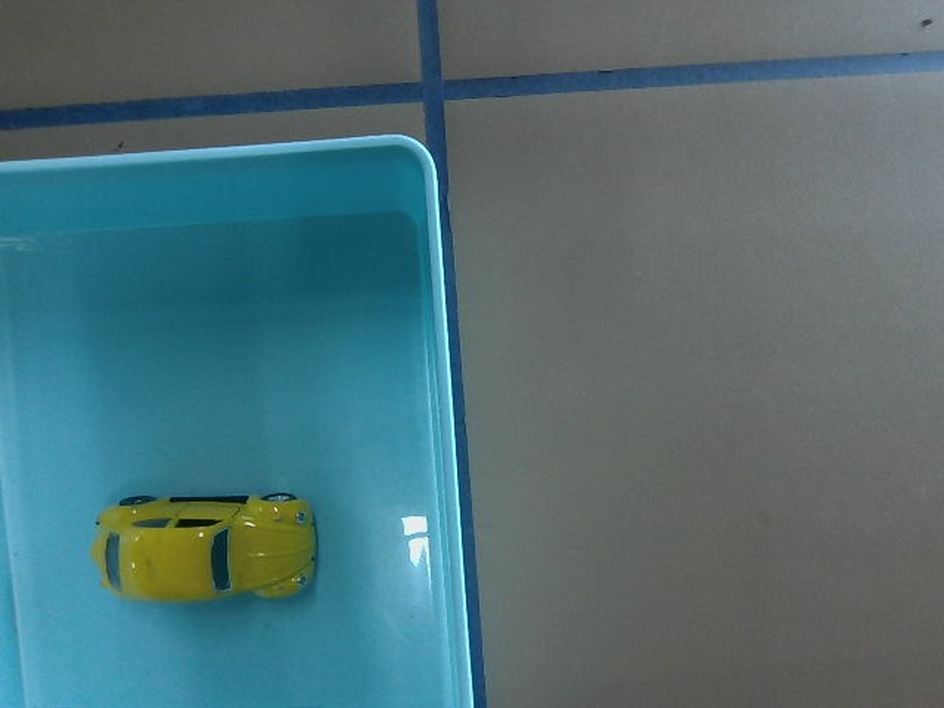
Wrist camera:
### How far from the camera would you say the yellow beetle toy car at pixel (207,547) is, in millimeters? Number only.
314

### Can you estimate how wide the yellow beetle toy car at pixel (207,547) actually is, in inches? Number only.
2.0

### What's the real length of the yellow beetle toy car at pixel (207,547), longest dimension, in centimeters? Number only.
10.4

